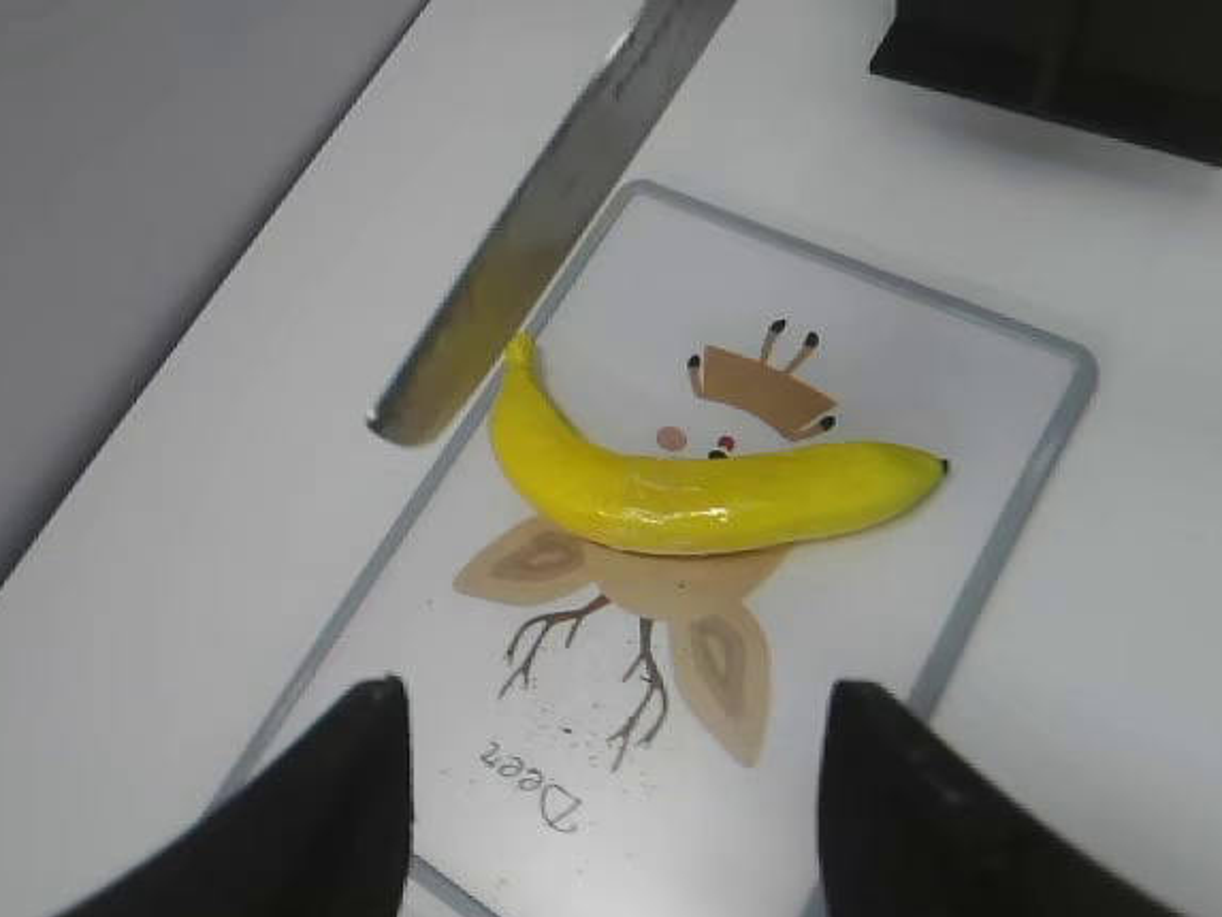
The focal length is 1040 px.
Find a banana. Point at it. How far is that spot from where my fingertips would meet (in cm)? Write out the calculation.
Where the fingertips would meet: pixel (614, 763), depth: about 12.0 cm
Banana: pixel (628, 502), depth: about 39.8 cm
Forward = object depth - fingertip depth = 39.8 - 12.0 = 27.8 cm
Right of the fingertips: about 1.0 cm
Down from the fingertips: about -2.4 cm
Distance = sqrt(forward^2 + right^2 + down^2) = sqrt(27.8^2 + 1.0^2 + (-2.4)^2) = 27.9 cm
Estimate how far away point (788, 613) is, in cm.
40.2
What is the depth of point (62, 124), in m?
0.440
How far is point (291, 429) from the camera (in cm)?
49.0
